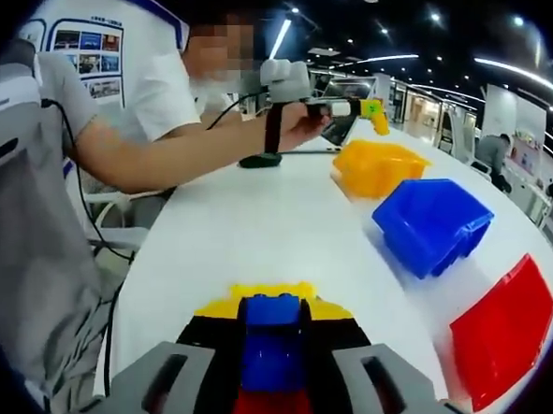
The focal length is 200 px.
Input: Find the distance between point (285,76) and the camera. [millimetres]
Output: ~245 millimetres
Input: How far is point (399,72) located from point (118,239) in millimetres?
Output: ~6599 millimetres
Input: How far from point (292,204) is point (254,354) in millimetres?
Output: ~247 millimetres
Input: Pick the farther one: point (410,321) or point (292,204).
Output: point (292,204)
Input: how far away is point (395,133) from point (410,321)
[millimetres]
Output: ~1165 millimetres
